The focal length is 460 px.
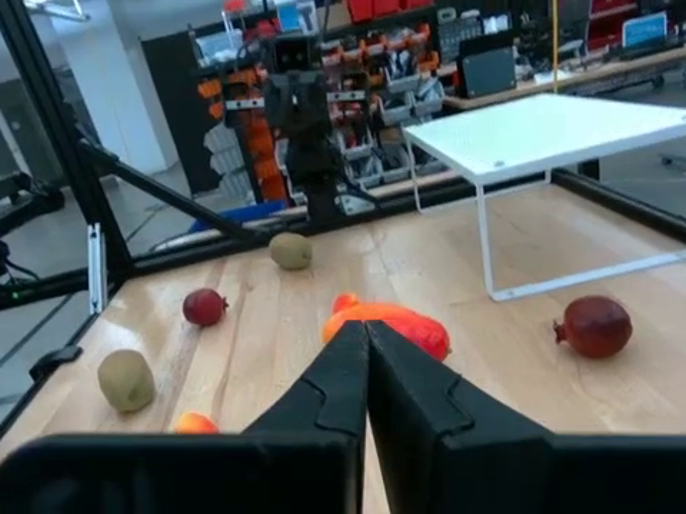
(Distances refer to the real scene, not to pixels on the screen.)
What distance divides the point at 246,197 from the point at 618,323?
2.632m

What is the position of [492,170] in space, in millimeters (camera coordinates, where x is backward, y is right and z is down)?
(-422, 133, -77)

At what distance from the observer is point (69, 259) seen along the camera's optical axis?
339.5 centimetres

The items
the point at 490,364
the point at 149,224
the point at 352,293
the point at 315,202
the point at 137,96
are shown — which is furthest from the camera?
the point at 137,96

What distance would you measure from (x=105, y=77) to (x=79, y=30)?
492mm

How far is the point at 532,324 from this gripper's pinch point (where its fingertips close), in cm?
36.4

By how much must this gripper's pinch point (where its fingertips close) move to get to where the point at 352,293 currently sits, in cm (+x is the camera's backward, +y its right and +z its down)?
(-44.5, 0.6, 2.4)

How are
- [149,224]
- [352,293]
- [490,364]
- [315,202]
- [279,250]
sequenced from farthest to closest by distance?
[149,224], [315,202], [279,250], [352,293], [490,364]

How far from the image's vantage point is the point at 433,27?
2.171m

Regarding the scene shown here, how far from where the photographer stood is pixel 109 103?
15.610 ft

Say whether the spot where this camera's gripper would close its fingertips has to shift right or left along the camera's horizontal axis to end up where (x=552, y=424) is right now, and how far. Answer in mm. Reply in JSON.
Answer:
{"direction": "right", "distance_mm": 139}

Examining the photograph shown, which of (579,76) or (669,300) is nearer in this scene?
(669,300)

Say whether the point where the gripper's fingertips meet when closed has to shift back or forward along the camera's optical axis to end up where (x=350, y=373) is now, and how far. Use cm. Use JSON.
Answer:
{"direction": "back", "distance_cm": 3.3}

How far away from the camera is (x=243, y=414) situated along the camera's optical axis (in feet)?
1.294

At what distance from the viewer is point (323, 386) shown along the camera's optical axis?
0.233 feet

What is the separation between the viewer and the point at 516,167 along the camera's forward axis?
1.386 feet

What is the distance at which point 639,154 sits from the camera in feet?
10.587

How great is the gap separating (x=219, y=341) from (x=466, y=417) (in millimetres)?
486

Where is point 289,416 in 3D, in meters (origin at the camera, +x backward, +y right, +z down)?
(-0.061, -0.007, 0.021)

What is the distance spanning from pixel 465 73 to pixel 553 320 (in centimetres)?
205.4

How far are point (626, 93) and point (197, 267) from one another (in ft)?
15.471

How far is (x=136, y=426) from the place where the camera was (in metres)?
0.408

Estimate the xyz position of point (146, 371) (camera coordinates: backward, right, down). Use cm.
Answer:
(-43.7, -19.1, 11.2)

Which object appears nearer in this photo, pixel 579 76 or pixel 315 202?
pixel 315 202

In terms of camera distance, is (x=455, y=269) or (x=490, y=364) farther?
(x=455, y=269)

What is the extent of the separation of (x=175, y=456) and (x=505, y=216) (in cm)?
68.3

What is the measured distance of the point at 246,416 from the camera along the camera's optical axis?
0.392 m
